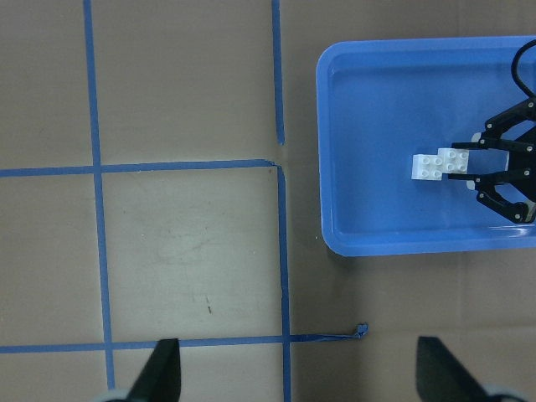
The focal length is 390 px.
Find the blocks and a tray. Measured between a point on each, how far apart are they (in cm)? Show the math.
Blocks: at (440, 164), depth: about 49.5 cm
Tray: at (336, 167), depth: about 51.5 cm
Offset across the image: about 13.0 cm
Depth offset = 51.5 - 49.5 = 2.0 cm
Distance = sqrt(offset across the image^2 + depth offset^2) = sqrt(13.0^2 + 2.0^2) = 13.2 cm
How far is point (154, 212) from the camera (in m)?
0.514
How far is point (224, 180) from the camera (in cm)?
51.3
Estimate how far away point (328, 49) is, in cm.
47.4
